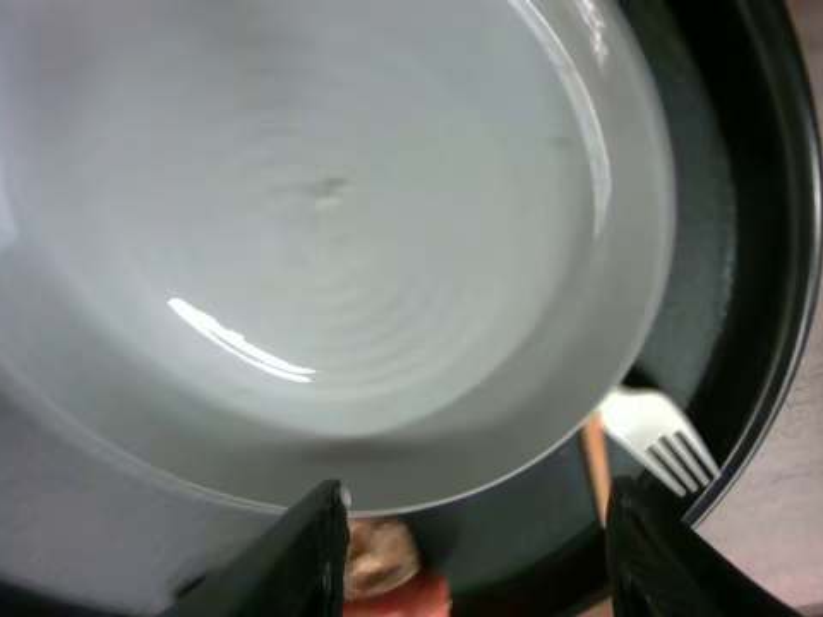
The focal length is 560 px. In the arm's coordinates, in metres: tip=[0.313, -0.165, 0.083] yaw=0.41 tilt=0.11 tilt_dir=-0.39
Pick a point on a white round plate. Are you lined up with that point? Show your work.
White round plate: pixel (302, 213)
Where the gripper would land: (457, 272)
Error right in the image ~ -0.043 m
Error up in the image ~ 0.021 m
Image right, in the arm's axes = (cos(yaw), sin(yaw)) = (cos(0.41), sin(0.41)) = (0.917, 0.399)
Image up, in the arm's axes = (-sin(yaw), cos(yaw)) = (-0.399, 0.917)
Move = error right * image right + error up * image up = -0.043 * (0.917, 0.399) + 0.021 * (-0.399, 0.917) = (-0.048, 0.002) m
Goal = tip + move = (0.313, -0.165) + (-0.048, 0.002) = (0.265, -0.163) m
Length of the move = sqrt((-0.048)**2 + 0.002**2) = 0.048 m
Lined up (within 0.02 m)? 0.048 >= 0.02, so no
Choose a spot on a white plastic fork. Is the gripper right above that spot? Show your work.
White plastic fork: pixel (645, 422)
Where the gripper would land: (457, 272)
Error right in the image ~ 0.069 m
Error up in the image ~ -0.062 m
Image right, in the arm's axes = (cos(yaw), sin(yaw)) = (cos(0.41), sin(0.41)) = (0.917, 0.399)
Image up, in the arm's axes = (-sin(yaw), cos(yaw)) = (-0.399, 0.917)
Move = error right * image right + error up * image up = 0.069 * (0.917, 0.399) + (-0.062) * (-0.399, 0.917) = (0.088, -0.029) m
Goal = tip + move = (0.313, -0.165) + (0.088, -0.029) = (0.401, -0.194) m
Length of the move = sqrt(0.088**2 + (-0.029)**2) = 0.093 m
Lined up (within 0.02 m)? 0.093 >= 0.02, so no
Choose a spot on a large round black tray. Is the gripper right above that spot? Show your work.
Large round black tray: pixel (52, 528)
Where the gripper would land: (457, 272)
Error right in the image ~ -0.164 m
Error up in the image ~ -0.113 m
Image right, in the arm's axes = (cos(yaw), sin(yaw)) = (cos(0.41), sin(0.41)) = (0.917, 0.399)
Image up, in the arm's axes = (-sin(yaw), cos(yaw)) = (-0.399, 0.917)
Move = error right * image right + error up * image up = -0.164 * (0.917, 0.399) + (-0.113) * (-0.399, 0.917) = (-0.105, -0.169) m
Goal = tip + move = (0.313, -0.165) + (-0.105, -0.169) = (0.208, -0.334) m
Length of the move = sqrt((-0.105)**2 + (-0.169)**2) = 0.199 m
Lined up (within 0.02 m)? 0.199 >= 0.02, so no
